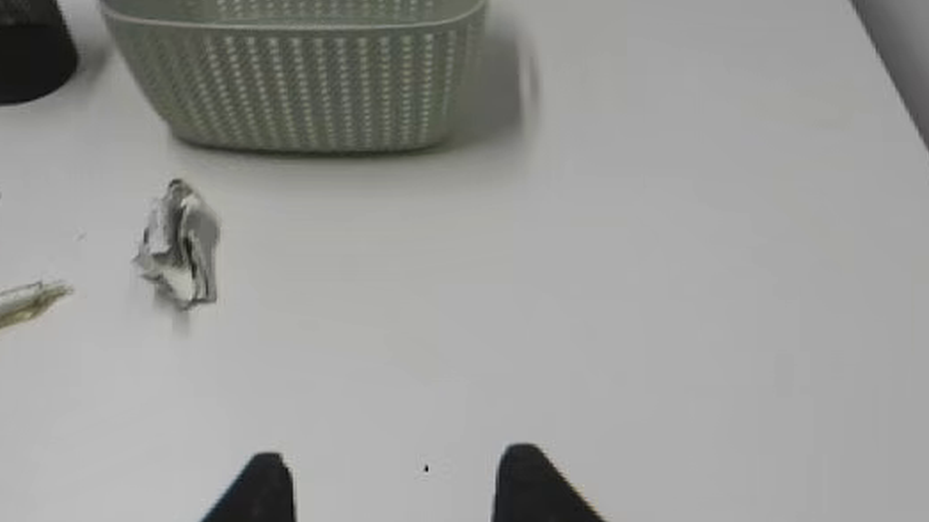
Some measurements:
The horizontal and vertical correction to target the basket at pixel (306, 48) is 37mm to the left and 25mm up.
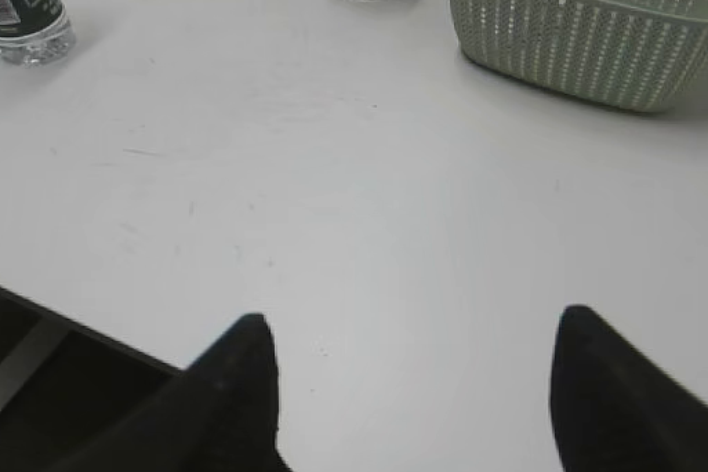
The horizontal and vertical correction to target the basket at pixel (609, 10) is 126mm to the right and 17mm up.
